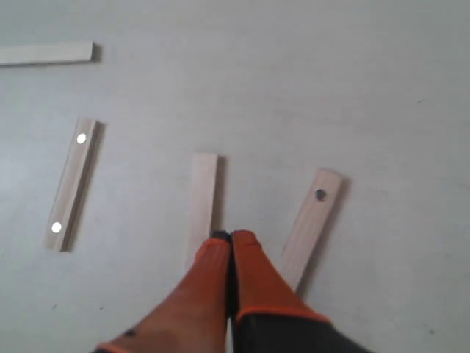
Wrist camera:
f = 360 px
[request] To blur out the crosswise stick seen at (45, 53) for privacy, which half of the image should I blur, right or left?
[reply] left
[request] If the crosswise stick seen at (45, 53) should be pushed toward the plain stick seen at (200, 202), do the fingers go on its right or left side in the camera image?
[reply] left
